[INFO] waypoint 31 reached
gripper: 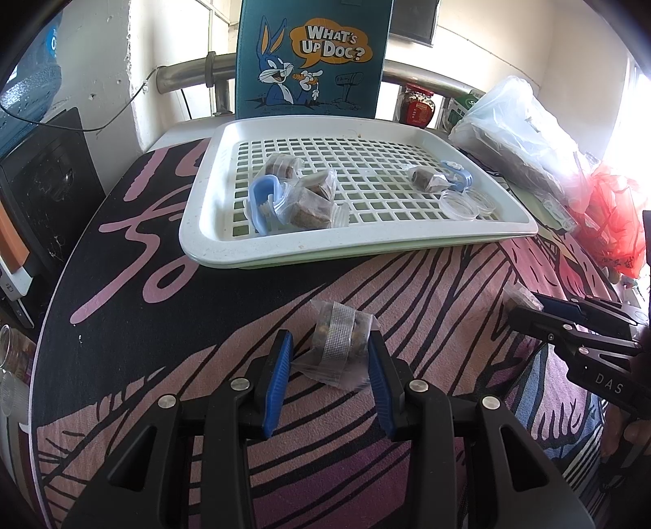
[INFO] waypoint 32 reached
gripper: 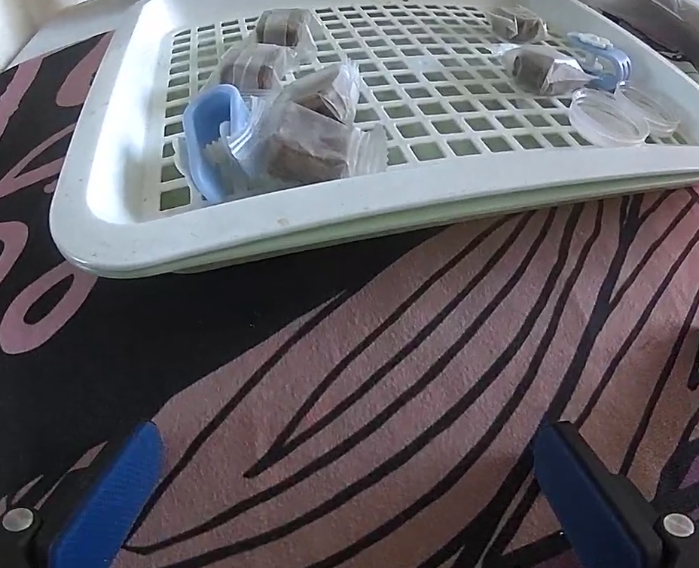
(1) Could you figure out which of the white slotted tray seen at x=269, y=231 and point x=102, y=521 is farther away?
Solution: the white slotted tray seen at x=269, y=231
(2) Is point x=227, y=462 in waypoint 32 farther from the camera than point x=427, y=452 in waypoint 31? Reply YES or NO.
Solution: YES
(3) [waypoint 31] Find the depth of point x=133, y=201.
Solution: about 19.5 centimetres
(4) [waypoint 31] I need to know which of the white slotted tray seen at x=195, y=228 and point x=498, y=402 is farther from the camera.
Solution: the white slotted tray seen at x=195, y=228
